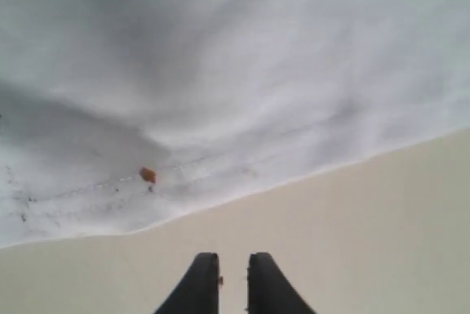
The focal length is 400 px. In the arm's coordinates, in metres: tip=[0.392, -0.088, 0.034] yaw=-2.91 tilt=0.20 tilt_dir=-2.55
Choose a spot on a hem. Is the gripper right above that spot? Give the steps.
Hem: pixel (216, 190)
Spot straight below the gripper: (206, 208)
Gap right in the image ≈ 0.004 m
Gap up in the image ≈ 0.008 m
Image right, in the arm's axes = (cos(yaw), sin(yaw)) = (cos(-2.91), sin(-2.91)) = (-0.973, -0.230)
Image up, in the arm's axes = (-sin(yaw), cos(yaw)) = (0.230, -0.973)
Move = gap right · image right + gap up · image up = 0.004 · (-0.973, -0.230) + 0.008 · (0.230, -0.973) = (-0.002, -0.009) m
Target = tip + move = (0.392, -0.088) + (-0.002, -0.009) = (0.390, -0.097) m
Length of the move = √((-0.002)² + (-0.009)²) = 0.009 m
Lined up (within 0.02 m)? 0.009 < 0.02, so yes
